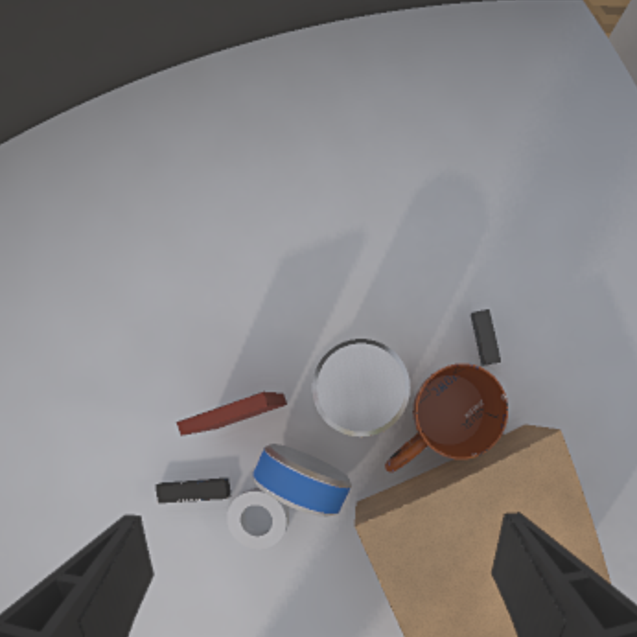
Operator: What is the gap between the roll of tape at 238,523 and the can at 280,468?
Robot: 1.5 cm.
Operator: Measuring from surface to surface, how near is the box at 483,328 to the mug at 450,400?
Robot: 1.7 cm.
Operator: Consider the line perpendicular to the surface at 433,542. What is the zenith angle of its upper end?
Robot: 0°.
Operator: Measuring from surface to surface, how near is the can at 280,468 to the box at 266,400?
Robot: 3.0 cm.
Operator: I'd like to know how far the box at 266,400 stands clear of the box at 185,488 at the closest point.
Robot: 5.0 cm.
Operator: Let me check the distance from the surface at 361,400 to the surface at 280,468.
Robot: 9.1 cm.
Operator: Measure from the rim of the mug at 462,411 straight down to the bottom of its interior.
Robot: 6.0 cm.
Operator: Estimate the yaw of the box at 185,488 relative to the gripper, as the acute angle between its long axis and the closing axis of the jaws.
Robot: 7°.
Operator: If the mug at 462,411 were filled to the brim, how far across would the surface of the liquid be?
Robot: 7.8 cm.
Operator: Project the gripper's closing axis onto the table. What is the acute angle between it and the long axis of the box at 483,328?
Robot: 80°.
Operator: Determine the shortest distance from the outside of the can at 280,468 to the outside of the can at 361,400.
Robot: 4.1 cm.
